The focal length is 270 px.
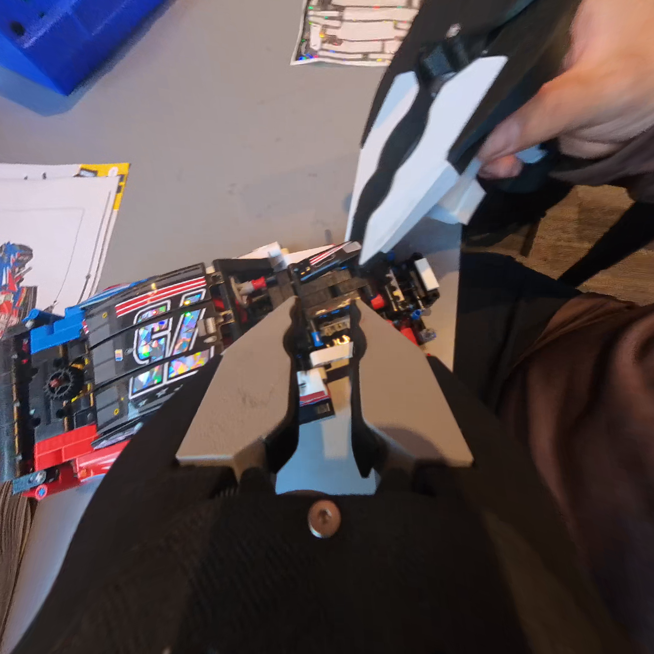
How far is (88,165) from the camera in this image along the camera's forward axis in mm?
278

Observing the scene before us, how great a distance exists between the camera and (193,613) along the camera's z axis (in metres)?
0.04

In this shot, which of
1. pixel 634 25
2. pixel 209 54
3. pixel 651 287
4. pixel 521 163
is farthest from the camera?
pixel 651 287

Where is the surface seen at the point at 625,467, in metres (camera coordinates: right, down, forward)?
(0.167, 0.078, 0.153)

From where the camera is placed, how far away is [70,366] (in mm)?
168

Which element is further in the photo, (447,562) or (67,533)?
(67,533)

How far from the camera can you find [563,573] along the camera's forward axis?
47 millimetres

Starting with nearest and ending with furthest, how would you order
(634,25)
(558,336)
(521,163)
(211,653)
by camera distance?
(211,653) < (634,25) < (521,163) < (558,336)

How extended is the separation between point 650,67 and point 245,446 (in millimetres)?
222

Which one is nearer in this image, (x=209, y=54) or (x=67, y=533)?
(x=67, y=533)

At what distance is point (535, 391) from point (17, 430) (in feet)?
1.17

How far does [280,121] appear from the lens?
0.28m

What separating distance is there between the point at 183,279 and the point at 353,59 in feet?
1.00

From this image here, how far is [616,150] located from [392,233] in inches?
5.74

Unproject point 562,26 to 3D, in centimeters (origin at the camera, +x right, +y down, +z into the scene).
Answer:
(8.4, -10.8, 9.8)

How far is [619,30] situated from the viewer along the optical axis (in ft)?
0.39

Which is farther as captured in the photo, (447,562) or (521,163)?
(521,163)

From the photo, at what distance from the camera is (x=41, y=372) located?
0.17 meters

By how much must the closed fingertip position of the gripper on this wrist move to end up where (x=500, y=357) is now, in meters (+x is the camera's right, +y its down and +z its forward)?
(0.181, 0.047, 0.134)

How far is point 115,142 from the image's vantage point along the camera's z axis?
0.929 feet

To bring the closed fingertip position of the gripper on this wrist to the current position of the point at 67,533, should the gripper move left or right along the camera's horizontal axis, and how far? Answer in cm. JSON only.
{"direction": "left", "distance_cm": 18.3}

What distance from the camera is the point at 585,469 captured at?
168 millimetres

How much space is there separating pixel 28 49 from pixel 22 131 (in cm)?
8.0

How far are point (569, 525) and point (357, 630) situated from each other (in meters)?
0.21

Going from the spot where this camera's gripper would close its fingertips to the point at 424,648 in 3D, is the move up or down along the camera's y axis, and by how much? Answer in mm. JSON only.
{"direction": "down", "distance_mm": 58}

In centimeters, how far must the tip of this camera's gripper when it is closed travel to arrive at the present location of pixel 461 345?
20.8

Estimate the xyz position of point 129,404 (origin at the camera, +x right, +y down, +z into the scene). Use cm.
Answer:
(-10.5, 4.1, 14.6)
